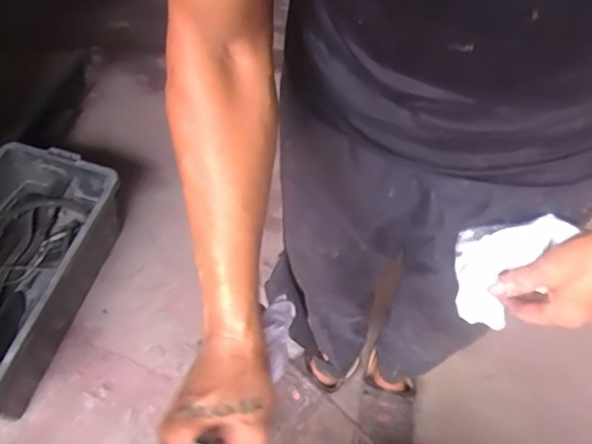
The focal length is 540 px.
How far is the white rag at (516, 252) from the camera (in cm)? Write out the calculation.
Edges: (550, 213), (464, 320)
Physical size ≈ 15.0 cm
Size in pixels = √((550 - 464)² + (320 - 213)²) = 137 px
Depth = focal length · physical size / size in pixels = 540 · 15.0 / 137 = 59.1 cm
